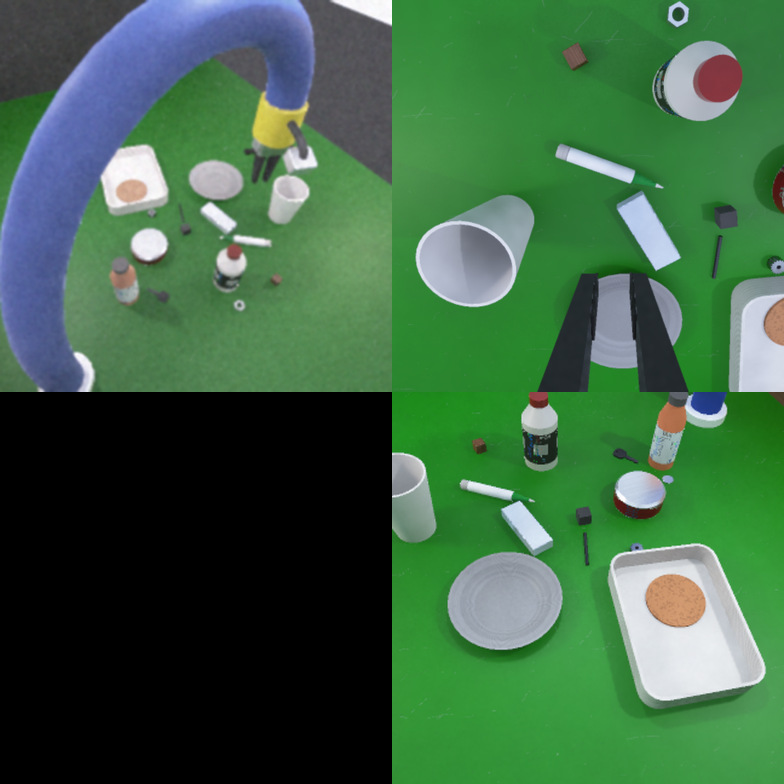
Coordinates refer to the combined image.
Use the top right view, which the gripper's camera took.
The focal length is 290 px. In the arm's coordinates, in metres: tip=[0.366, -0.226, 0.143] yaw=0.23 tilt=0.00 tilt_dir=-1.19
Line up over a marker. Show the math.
Marker: at (602, 166)
Spot straight below the gripper: (614, 176)
Gap right in the picture: about -0.013 m
Gap up in the picture: about 0.015 m
Picture right, in the arm's axes = (cos(yaw), sin(yaw)) = (cos(0.23), sin(0.23)) = (0.974, 0.228)
Picture up, in the arm's axes = (-sin(yaw), cos(yaw)) = (-0.228, 0.974)
Move = gap right * picture right + gap up * picture up = -0.013 * (0.974, 0.228) + 0.015 * (-0.228, 0.974) = (-0.016, 0.012) m
Goal = tip + move = (0.366, -0.226) + (-0.016, 0.012) = (0.350, -0.214) m
Length of the move = sqrt((-0.016)^2 + 0.012^2) = 0.02000 m
Lined up to begin with (within 0.02 m)? 0.02000 >= 0.02, so no
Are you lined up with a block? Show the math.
Block: at (648, 230)
Spot straight below the gripper: (614, 176)
Gap right in the picture: about 0.040 m
Gap up in the picture: about -0.063 m
Picture right, in the arm's axes = (cos(yaw), sin(yaw)) = (cos(0.23), sin(0.23)) = (0.974, 0.228)
Picture up, in the arm's axes = (-sin(yaw), cos(yaw)) = (-0.228, 0.974)
Move = gap right * picture right + gap up * picture up = 0.040 * (0.974, 0.228) + (-0.063) * (-0.228, 0.974) = (0.053, -0.052) m
Goal = tip + move = (0.366, -0.226) + (0.053, -0.052) = (0.419, -0.278) m
Length of the move = sqrt(0.053^2 + (-0.052)^2) = 0.074 m
Lined up (within 0.02 m)? 0.074 >= 0.02, so no
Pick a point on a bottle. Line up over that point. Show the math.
Bottle: at (698, 82)
Spot straight below the gripper: (614, 176)
Gap right in the picture: about 0.056 m
Gap up in the picture: about 0.098 m
Picture right, in the arm's axes = (cos(yaw), sin(yaw)) = (cos(0.23), sin(0.23)) = (0.974, 0.228)
Picture up, in the arm's axes = (-sin(yaw), cos(yaw)) = (-0.228, 0.974)
Move = gap right * picture right + gap up * picture up = 0.056 * (0.974, 0.228) + 0.098 * (-0.228, 0.974) = (0.032, 0.108) m
Goal = tip + move = (0.366, -0.226) + (0.032, 0.108) = (0.398, -0.118) m
Length of the move = sqrt(0.032^2 + 0.108^2) = 0.113 m
Lined up to begin with (within 0.02 m)? 0.113 >= 0.02, so no
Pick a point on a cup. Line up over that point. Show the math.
Cup: at (476, 253)
Spot straight below the gripper: (614, 176)
Gap right in the picture: about -0.154 m
Gap up in the picture: about -0.077 m
Picture right, in the arm's axes = (cos(yaw), sin(yaw)) = (cos(0.23), sin(0.23)) = (0.974, 0.228)
Picture up, in the arm's axes = (-sin(yaw), cos(yaw)) = (-0.228, 0.974)
Move = gap right * picture right + gap up * picture up = -0.154 * (0.974, 0.228) + (-0.077) * (-0.228, 0.974) = (-0.132, -0.110) m
Goal = tip + move = (0.366, -0.226) + (-0.132, -0.110) = (0.234, -0.336) m
Length of the move = sqrt((-0.132)^2 + (-0.110)^2) = 0.172 m
Lined up to begin with (within 0.02 m)? 0.172 >= 0.02, so no
